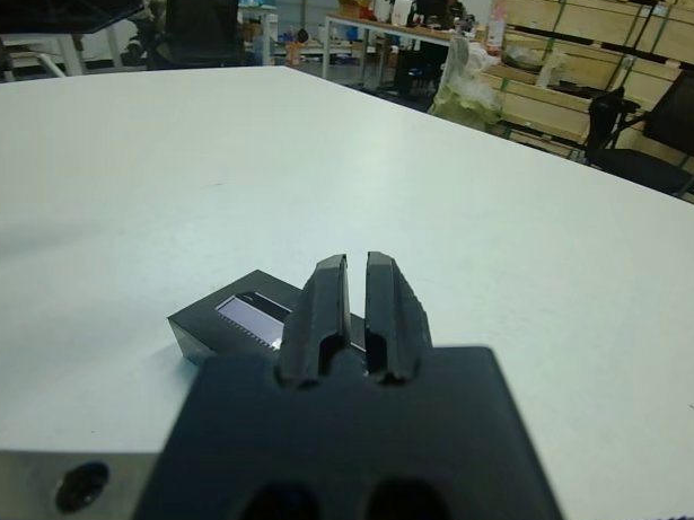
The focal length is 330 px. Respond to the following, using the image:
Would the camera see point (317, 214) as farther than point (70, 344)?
Yes

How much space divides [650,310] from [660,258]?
0.111 m

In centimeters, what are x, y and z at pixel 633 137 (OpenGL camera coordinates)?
(155.2, 66.7, -177.8)

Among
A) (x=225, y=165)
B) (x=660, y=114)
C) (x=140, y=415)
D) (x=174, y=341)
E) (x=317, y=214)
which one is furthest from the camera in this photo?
(x=660, y=114)

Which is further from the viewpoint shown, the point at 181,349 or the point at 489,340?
the point at 489,340

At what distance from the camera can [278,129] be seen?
47.7 cm

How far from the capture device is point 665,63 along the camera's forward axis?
1.797 m

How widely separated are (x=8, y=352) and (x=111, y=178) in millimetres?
190

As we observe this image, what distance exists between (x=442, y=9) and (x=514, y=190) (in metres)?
3.549

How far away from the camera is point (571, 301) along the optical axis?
246 millimetres

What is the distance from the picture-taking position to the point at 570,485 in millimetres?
143

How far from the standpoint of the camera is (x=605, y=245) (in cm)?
32.7

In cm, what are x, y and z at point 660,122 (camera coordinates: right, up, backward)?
(157.7, 69.4, -163.4)

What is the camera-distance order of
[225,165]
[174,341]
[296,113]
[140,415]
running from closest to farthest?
[140,415], [174,341], [225,165], [296,113]

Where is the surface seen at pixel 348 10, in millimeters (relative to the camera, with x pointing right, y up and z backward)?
(12, 2319, -3213)

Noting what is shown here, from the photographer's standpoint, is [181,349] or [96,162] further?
[96,162]

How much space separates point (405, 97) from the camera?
338.7 cm

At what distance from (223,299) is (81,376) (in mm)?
71

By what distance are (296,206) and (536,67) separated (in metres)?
2.578

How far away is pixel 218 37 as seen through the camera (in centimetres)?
181.7

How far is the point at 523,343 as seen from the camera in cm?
20.5

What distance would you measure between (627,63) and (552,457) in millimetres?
2665

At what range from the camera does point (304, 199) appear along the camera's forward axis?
1.054ft
